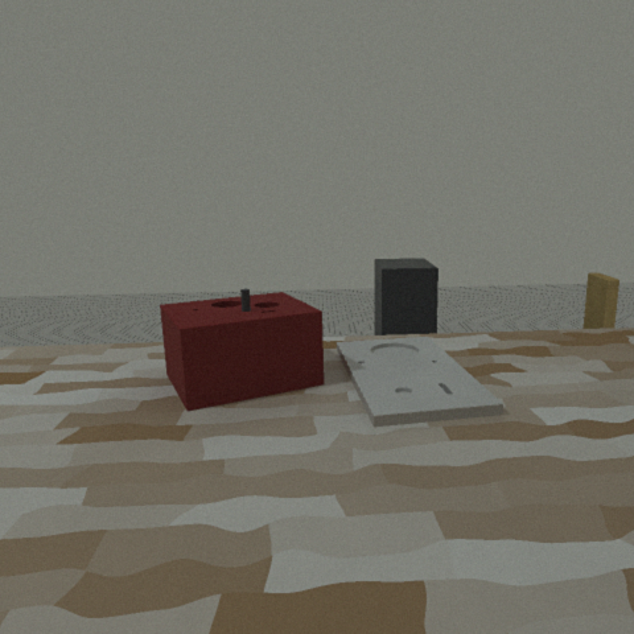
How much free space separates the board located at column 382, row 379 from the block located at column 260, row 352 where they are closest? about 27 millimetres
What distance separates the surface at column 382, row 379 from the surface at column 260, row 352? about 112 millimetres
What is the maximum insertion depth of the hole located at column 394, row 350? about 4 millimetres
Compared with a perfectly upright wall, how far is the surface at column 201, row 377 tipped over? about 0 degrees
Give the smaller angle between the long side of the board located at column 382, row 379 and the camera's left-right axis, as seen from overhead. about 84 degrees
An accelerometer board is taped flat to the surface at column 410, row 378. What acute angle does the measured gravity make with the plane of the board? about 90 degrees
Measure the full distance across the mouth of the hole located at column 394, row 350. about 52 millimetres
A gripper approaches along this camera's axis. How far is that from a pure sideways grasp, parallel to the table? about 14 degrees
